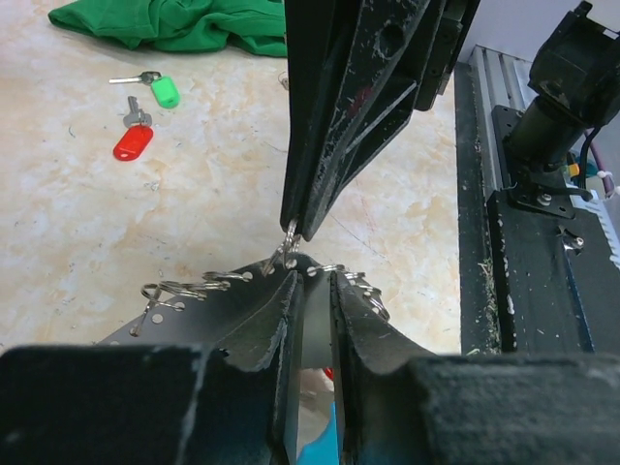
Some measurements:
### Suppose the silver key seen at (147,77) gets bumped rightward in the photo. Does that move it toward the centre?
yes

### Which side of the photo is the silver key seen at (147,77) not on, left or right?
right

